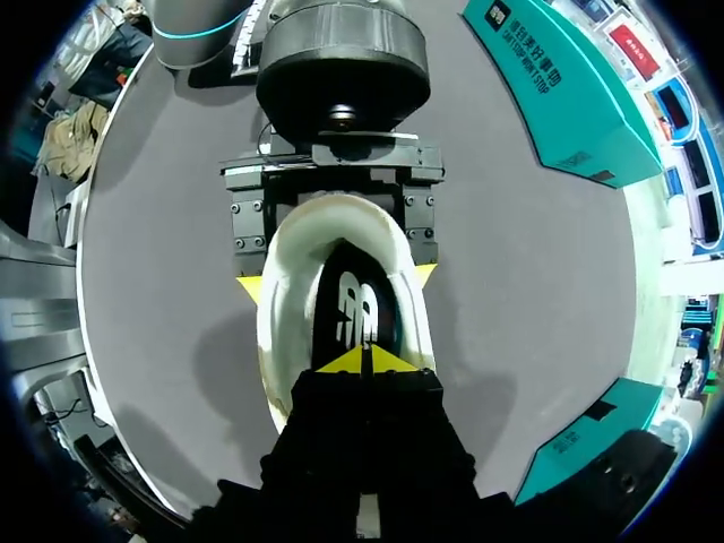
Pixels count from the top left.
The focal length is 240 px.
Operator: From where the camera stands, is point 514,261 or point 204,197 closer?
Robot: point 204,197
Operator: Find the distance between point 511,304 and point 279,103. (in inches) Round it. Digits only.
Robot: 9
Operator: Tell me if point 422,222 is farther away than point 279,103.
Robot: yep
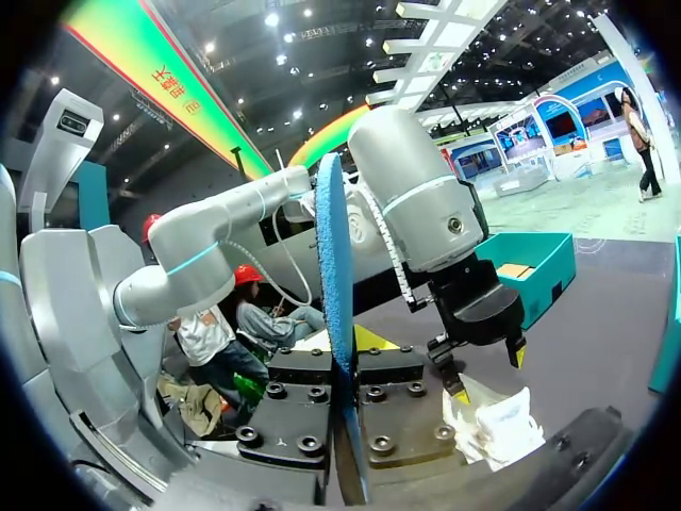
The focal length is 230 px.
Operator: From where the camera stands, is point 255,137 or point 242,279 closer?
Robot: point 242,279
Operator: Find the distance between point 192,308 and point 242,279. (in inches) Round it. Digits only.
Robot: 58
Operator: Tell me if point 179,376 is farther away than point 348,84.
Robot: nope
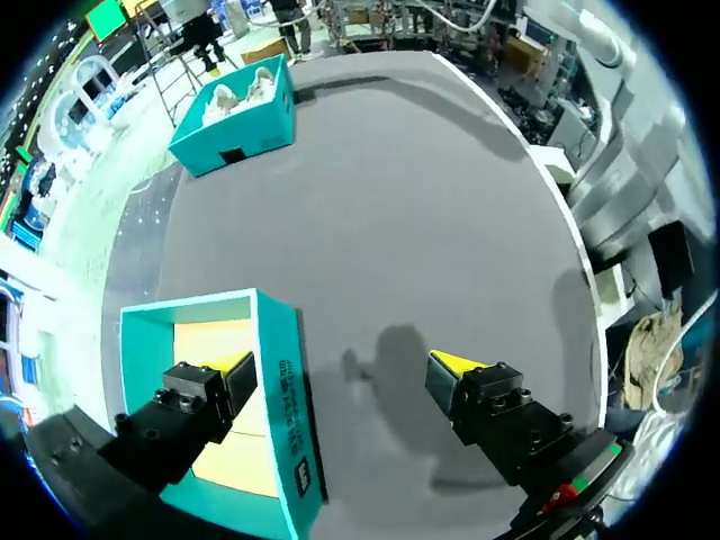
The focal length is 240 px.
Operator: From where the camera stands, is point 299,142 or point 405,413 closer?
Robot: point 405,413
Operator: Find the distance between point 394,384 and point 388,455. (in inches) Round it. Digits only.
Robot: 5
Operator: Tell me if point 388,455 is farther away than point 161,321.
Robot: nope
